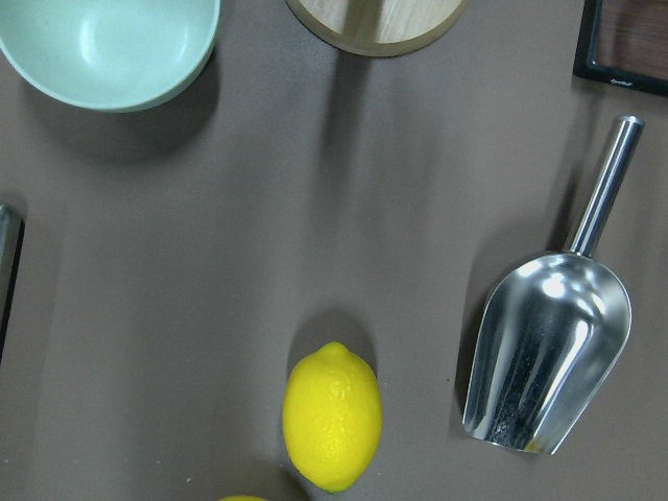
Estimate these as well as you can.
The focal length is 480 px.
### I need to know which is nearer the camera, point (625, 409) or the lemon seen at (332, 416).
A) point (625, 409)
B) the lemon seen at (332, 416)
B) the lemon seen at (332, 416)

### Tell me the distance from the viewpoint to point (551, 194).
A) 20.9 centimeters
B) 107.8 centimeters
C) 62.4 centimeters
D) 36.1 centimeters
D) 36.1 centimeters

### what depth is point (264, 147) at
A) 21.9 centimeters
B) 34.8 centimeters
B) 34.8 centimeters

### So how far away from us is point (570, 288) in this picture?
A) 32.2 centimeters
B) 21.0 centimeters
A) 32.2 centimeters

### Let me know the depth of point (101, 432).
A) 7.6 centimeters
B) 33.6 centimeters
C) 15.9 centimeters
B) 33.6 centimeters

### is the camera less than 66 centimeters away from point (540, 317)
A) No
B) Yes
B) Yes

